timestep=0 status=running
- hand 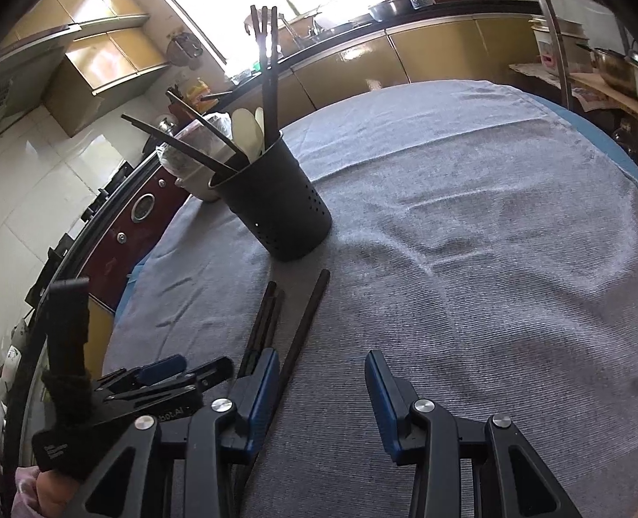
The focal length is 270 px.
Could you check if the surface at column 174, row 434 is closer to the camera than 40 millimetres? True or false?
false
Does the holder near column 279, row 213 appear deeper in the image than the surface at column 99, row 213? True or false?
false
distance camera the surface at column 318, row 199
245 millimetres
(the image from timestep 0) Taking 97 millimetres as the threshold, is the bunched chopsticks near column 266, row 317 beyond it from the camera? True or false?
true
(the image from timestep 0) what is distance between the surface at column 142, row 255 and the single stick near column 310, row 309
593 millimetres
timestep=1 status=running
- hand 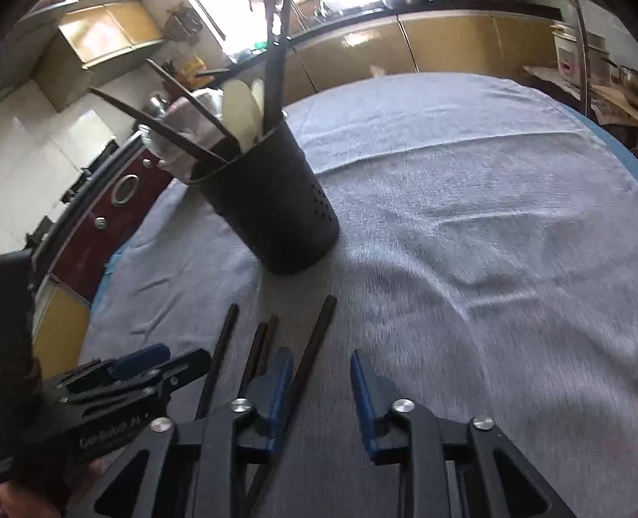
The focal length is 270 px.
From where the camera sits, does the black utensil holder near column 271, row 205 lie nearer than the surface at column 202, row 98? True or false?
true
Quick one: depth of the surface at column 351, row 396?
131 millimetres
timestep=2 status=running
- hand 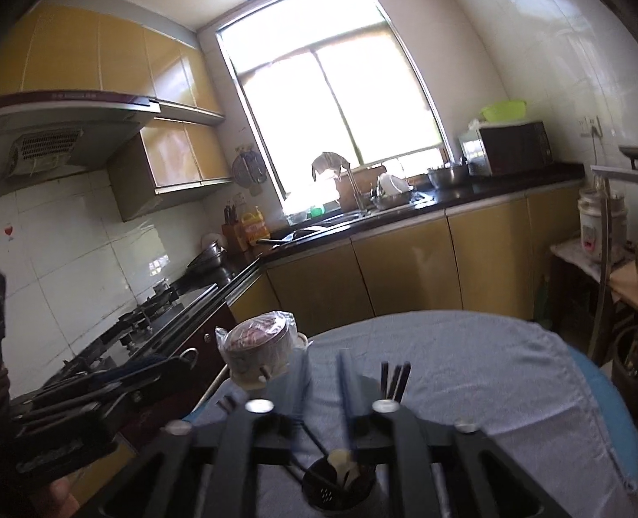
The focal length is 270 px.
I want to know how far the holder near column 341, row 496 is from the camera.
195 millimetres
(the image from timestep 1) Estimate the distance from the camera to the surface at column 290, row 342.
169 millimetres
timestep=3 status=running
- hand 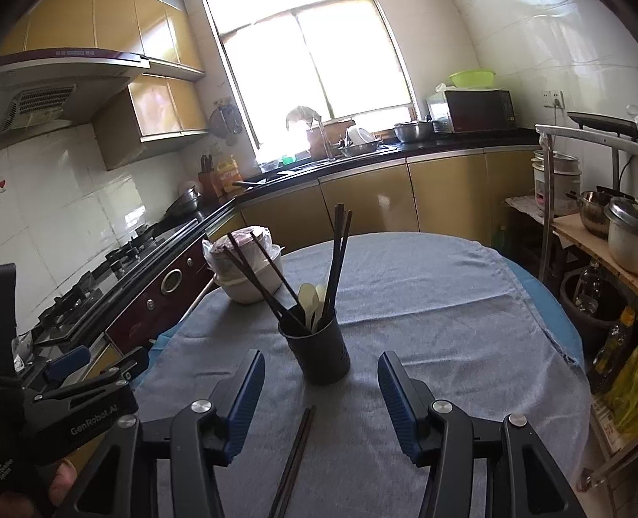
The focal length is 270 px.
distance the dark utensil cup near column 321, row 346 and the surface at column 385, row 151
1122 millimetres
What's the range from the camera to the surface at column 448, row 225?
1249 millimetres
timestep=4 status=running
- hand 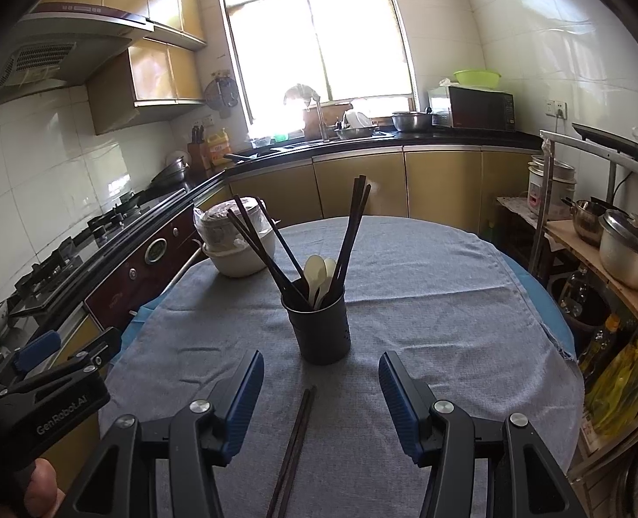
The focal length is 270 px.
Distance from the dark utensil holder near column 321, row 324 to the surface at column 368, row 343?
102 millimetres
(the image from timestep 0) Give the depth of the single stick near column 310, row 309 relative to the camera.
202 millimetres
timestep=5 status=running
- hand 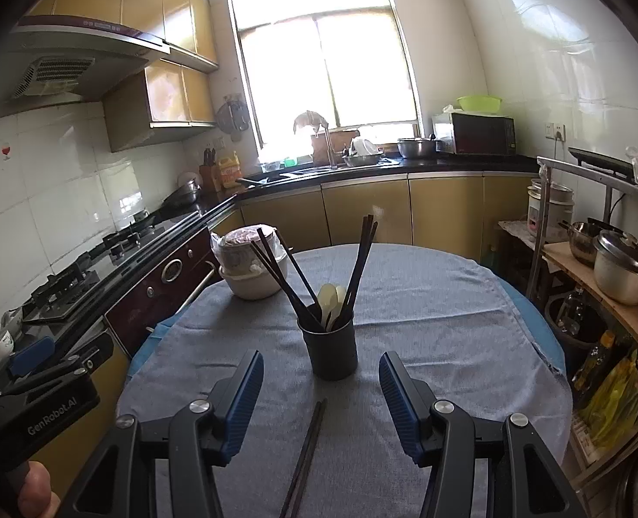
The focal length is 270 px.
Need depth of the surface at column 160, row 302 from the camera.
659 millimetres
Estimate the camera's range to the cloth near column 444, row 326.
439 millimetres
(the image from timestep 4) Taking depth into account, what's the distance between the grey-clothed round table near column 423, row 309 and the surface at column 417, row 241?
241 millimetres
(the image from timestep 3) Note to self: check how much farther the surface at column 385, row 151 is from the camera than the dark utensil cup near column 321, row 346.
869 millimetres
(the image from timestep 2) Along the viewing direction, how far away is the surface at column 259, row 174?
1680 millimetres
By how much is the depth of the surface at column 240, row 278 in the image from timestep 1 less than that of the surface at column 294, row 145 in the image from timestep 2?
1431 millimetres
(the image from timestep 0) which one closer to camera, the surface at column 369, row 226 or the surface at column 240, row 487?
the surface at column 240, row 487
